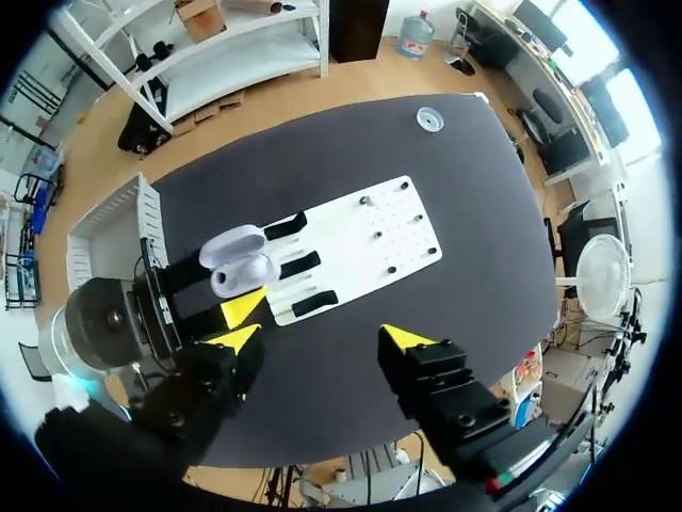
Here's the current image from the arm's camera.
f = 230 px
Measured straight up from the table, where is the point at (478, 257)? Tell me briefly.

Relative to the table, the height of the point at (478, 257) is 0.0 inches.

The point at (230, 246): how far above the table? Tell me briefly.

Measured up from the table, the point at (230, 246) is at 8.6 inches.

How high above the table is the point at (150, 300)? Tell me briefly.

Relative to the table, the height of the point at (150, 300) is 8.3 inches.

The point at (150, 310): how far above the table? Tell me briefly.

Measured up from the table, the point at (150, 310) is at 8.3 inches.

